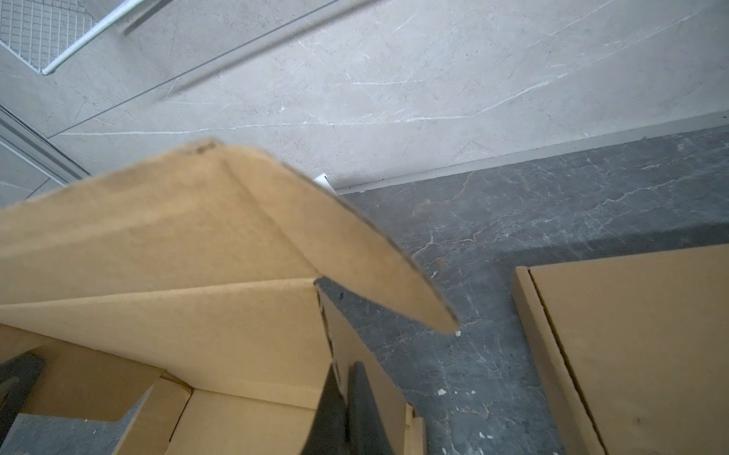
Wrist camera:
Give me the depth of the point at <497, 52>. Answer in a sentence.

I'd say 28.8 cm.

What's the distance to the point at <533, 363> from the camera position? Answer in a sentence.

The point at <533, 363> sits about 21.7 cm away.

Give the depth of the point at <390, 435> relative to the camera. Tell me briefly.

Somewhere near 13.1 cm.

